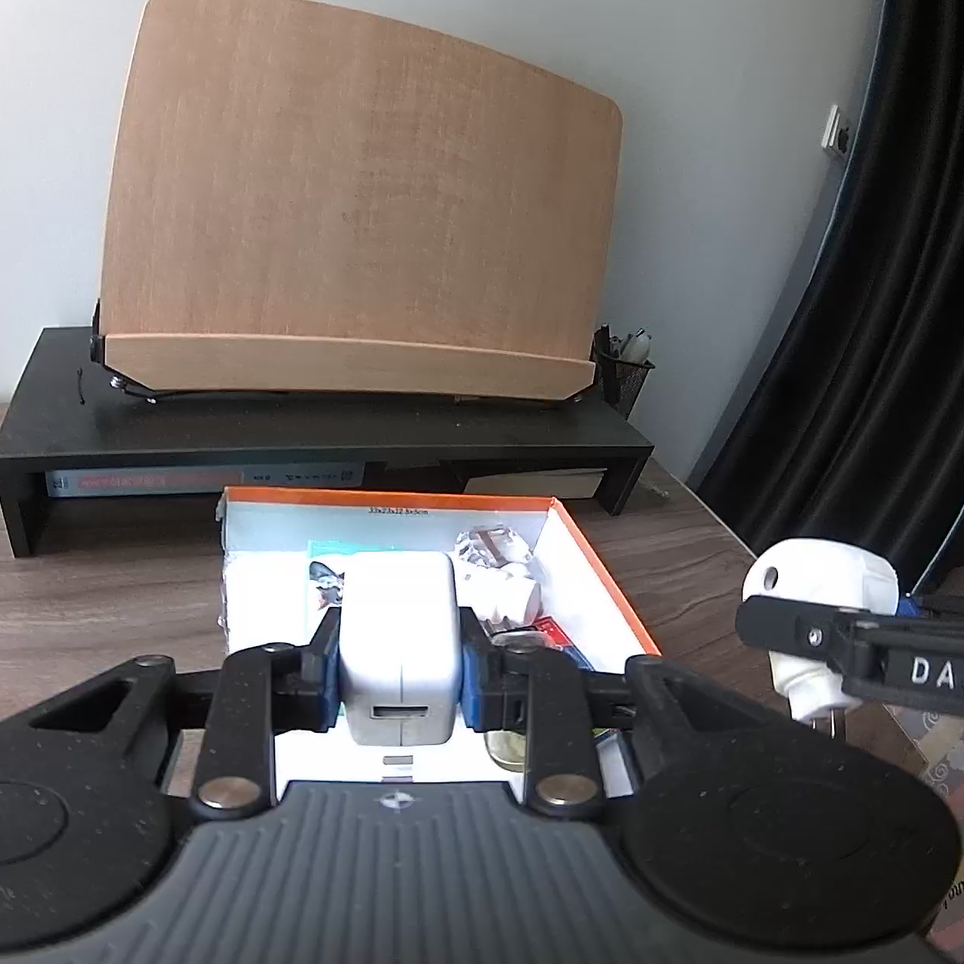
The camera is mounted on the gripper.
**Question:** Now determine: the tilted wooden board at <358, 196> or the white charger at <400, 642>, which is farther from the camera?
**Answer:** The tilted wooden board, I'd say.

**Question:** Can you estimate how far the tilted wooden board at <358, 196> is from the white charger at <400, 642>? Give it in cm. Round it.
**Answer:** It's about 33 centimetres.

**Question:** Could you tell me the width of the white charger at <400, 642>? Give it in cm. Round it.
**Answer:** Something like 3 centimetres.

**Question:** From the image, estimate how long the white charger at <400, 642> really is. Give it in cm. Round it.
**Answer:** 5 centimetres or so.

